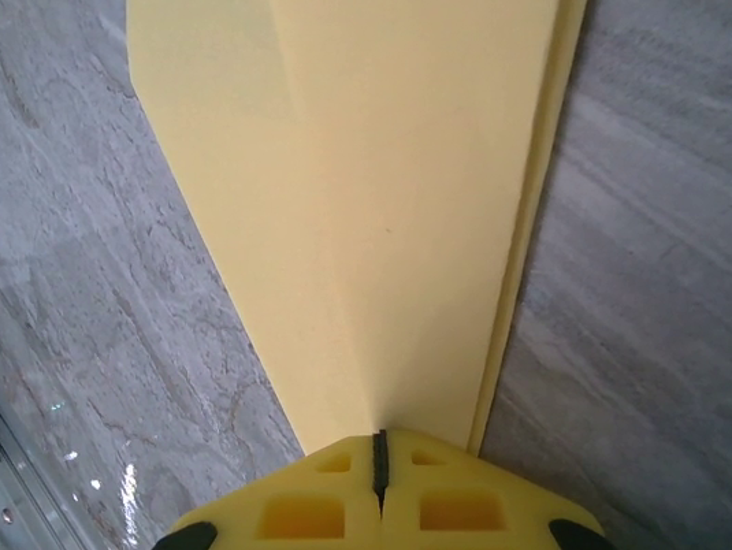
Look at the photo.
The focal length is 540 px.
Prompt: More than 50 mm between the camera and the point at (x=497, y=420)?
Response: Yes

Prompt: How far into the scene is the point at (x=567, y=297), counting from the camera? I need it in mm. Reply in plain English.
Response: The point at (x=567, y=297) has a depth from the camera of 68 mm.

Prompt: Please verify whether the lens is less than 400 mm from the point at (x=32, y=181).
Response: Yes

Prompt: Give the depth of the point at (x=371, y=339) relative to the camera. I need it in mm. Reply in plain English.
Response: The point at (x=371, y=339) is at a depth of 88 mm.

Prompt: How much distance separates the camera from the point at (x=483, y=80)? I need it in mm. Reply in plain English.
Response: Relative to the camera, the point at (x=483, y=80) sits at a depth of 64 mm.

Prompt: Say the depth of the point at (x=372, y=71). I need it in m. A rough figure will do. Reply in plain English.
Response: Along the camera's viewing axis, the point at (x=372, y=71) is 0.07 m out.

